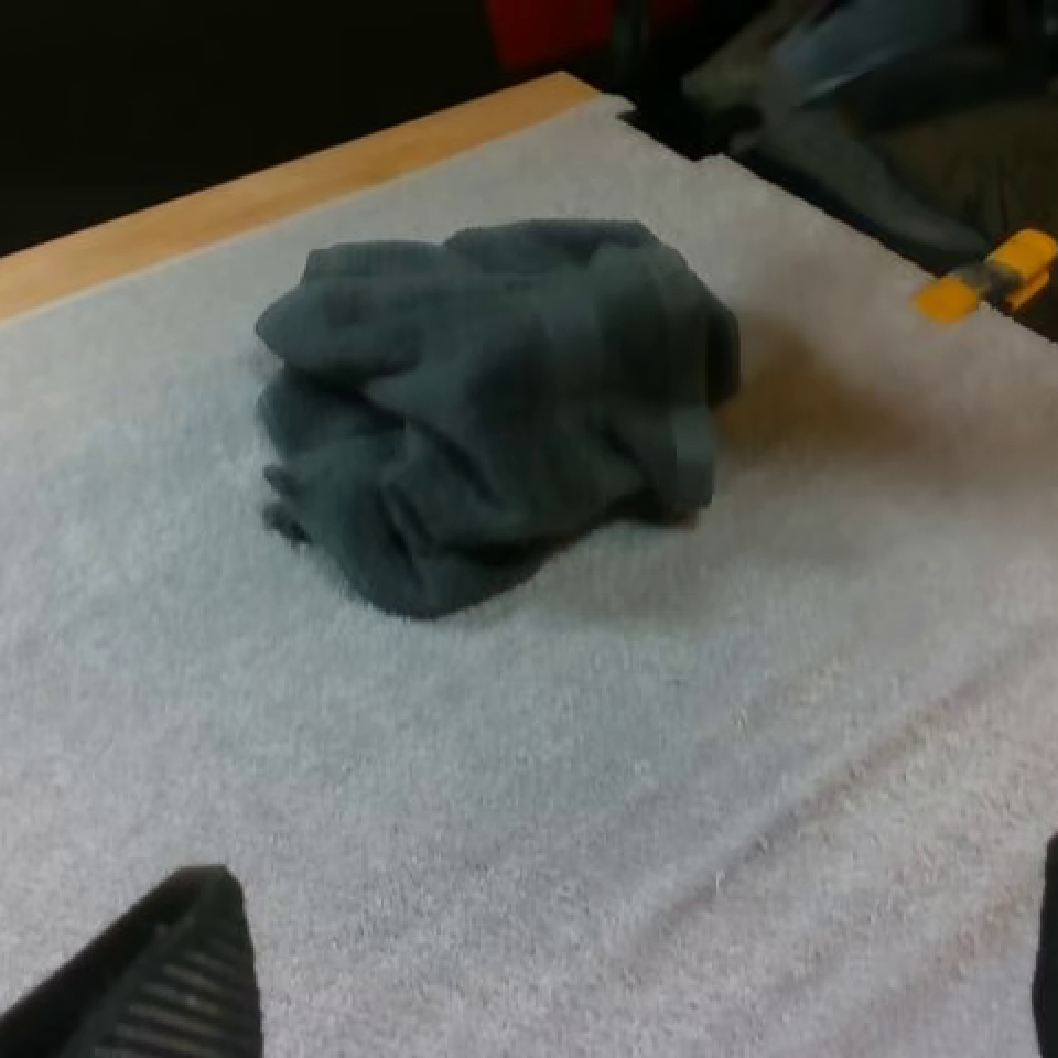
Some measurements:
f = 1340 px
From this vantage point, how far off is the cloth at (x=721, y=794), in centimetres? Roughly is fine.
45 cm
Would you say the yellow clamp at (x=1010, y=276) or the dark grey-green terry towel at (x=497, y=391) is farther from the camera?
the yellow clamp
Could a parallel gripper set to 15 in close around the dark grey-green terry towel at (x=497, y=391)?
yes
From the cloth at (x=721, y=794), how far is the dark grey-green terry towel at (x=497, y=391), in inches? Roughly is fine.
7 in
